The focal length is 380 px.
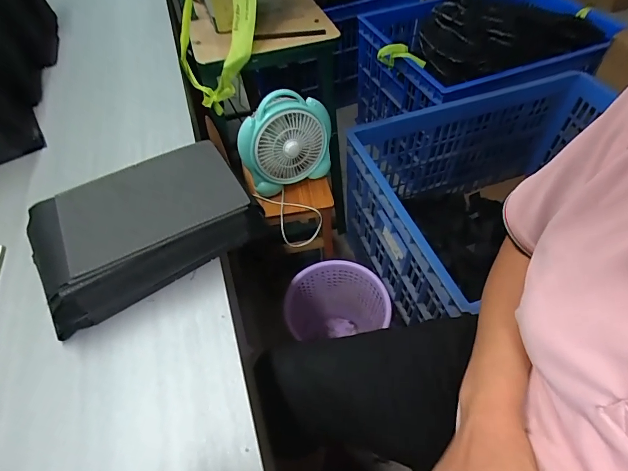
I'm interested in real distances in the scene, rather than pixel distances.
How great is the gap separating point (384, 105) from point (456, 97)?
55.9 cm

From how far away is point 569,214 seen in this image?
26.4 centimetres

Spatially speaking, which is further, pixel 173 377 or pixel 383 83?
pixel 383 83

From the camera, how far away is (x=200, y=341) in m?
0.448

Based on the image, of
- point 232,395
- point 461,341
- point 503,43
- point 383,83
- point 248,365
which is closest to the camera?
point 232,395

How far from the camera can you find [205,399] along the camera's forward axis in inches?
16.05

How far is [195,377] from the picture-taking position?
16.63 inches

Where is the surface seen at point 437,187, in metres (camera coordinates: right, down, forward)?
(0.445, -0.171, 1.359)

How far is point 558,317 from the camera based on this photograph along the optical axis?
25.0 cm

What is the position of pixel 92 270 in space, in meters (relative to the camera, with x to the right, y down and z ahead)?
(-0.250, 0.040, 0.424)

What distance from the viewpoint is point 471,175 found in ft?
4.728

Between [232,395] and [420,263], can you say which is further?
[420,263]

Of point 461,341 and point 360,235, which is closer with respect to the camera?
point 461,341

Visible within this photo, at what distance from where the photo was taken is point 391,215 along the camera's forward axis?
939mm

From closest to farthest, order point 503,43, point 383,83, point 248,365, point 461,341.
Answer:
point 461,341, point 248,365, point 503,43, point 383,83

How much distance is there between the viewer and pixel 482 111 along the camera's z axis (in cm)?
116.2

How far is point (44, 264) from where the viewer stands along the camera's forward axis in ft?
1.492

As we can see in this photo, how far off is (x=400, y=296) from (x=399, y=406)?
59.8 cm

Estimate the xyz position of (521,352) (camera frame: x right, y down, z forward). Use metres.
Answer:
(0.183, 0.104, 0.334)

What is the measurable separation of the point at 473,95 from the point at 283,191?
0.642 meters

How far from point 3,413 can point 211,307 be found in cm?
23.6

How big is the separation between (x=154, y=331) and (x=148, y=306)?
37mm

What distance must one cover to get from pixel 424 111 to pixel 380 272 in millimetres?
487
